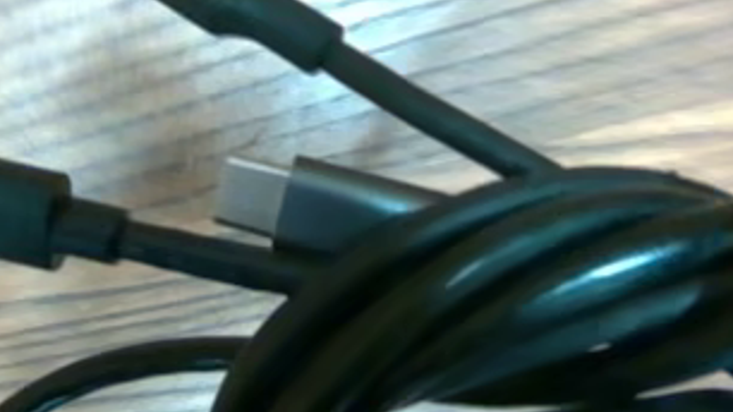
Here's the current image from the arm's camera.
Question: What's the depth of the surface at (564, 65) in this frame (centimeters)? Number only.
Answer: 21.7

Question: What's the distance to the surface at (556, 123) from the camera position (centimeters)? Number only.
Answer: 21.8

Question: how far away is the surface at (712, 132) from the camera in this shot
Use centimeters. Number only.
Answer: 22.7

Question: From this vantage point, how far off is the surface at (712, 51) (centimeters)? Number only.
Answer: 22.4

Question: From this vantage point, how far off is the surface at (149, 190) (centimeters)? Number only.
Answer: 20.0

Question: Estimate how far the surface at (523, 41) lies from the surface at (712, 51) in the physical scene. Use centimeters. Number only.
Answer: 5.2

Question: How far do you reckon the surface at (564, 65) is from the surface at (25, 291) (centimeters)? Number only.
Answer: 15.6

